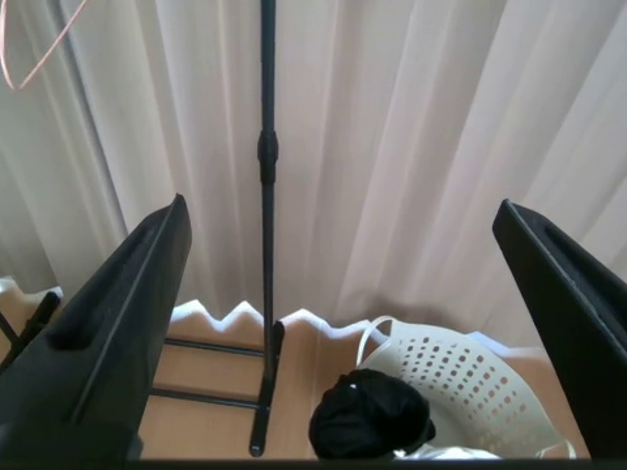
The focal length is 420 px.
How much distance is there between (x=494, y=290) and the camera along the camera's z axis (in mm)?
1249

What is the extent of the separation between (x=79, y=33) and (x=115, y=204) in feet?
1.359

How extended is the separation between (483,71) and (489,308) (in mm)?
811

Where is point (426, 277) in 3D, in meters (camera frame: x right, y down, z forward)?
(0.315, 0.119, 1.182)

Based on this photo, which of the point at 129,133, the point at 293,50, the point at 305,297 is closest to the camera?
the point at 293,50

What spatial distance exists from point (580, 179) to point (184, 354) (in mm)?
1163

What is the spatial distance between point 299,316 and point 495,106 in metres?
0.911

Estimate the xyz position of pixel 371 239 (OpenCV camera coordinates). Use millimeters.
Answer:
(153, 12, 1118)

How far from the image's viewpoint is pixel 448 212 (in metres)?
1.004

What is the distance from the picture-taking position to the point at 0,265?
135.1 cm

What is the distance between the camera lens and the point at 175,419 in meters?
1.167

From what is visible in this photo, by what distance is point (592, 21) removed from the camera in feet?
2.235

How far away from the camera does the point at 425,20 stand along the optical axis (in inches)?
28.25

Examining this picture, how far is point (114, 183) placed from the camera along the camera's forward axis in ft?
3.250

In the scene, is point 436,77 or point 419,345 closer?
point 436,77

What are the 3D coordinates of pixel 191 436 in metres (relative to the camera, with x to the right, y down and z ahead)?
(-0.329, 0.546, 1.139)

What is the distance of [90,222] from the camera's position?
3.872ft

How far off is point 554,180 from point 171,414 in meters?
1.141

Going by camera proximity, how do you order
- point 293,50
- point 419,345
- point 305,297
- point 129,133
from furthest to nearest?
point 305,297 > point 419,345 > point 129,133 > point 293,50

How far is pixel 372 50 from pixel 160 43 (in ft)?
1.282

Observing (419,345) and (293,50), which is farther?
(419,345)

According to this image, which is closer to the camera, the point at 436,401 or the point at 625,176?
the point at 625,176

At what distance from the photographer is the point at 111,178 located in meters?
1.001
